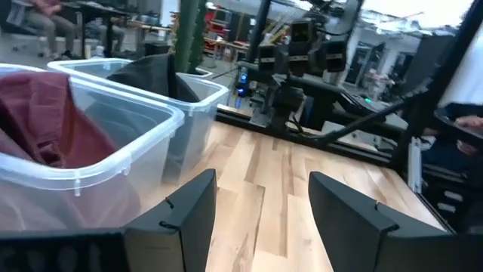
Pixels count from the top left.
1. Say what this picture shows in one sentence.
A gripper's two dark fingers point over a wooden tabletop, with clear plastic bins holding fabric on the left and black robotic equipment along the far side.
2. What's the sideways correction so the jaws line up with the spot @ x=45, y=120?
left: 0.231 m
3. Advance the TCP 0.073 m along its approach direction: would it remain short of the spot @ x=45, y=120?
yes
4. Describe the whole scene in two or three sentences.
A light wooden work surface fills the middle of the view, with two dark gripper fingers reaching in from the bottom edge. On the left are clear plastic bins with maroon and dark fabric in them, and black frames and mechanical equipment stand at the far and right sides. Behind them is a busy indoor workspace with desks and people, partly blurred.
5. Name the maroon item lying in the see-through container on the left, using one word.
Cloth
